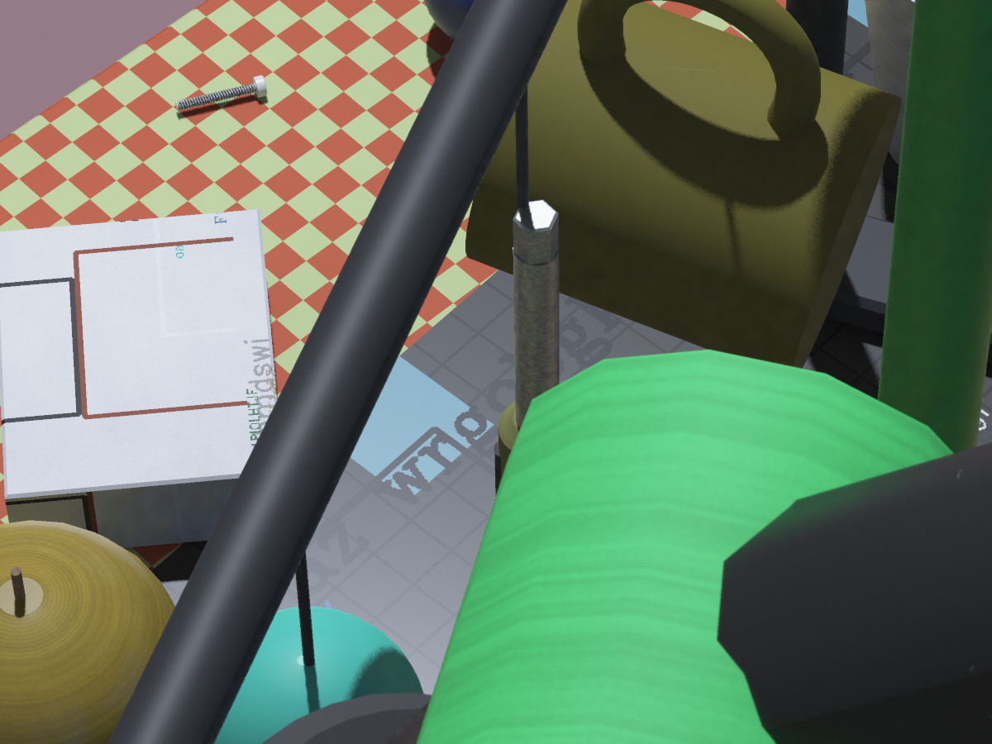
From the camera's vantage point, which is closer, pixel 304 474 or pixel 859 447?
pixel 859 447

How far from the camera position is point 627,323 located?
45.45 inches

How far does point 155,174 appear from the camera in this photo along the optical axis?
1.188 m

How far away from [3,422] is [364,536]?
9.5 centimetres

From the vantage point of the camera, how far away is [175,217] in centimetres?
114.3

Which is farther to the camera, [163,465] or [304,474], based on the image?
[163,465]

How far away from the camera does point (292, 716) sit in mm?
770

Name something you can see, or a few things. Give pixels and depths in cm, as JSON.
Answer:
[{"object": "bolt", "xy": [226, 94], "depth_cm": 120.0}]

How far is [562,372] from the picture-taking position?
1.145m

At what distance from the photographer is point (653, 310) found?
3.207 feet

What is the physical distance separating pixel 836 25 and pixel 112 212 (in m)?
0.215

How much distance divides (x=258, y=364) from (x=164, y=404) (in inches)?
1.03

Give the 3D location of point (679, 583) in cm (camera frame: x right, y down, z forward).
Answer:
(1.8, 2.0, 42.8)

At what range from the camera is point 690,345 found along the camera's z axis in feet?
3.772

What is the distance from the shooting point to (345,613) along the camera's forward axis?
790 millimetres

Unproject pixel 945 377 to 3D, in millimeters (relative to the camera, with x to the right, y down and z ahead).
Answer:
(70, 1, 688)

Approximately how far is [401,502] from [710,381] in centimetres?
68.0
